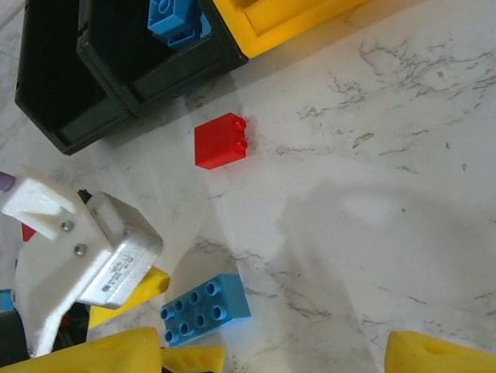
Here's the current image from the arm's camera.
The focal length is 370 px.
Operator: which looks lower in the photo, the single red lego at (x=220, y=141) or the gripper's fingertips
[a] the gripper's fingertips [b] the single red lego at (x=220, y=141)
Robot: a
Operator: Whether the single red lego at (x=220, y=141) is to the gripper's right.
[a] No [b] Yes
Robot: a
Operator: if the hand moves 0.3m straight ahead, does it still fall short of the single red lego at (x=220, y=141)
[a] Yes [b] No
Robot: b
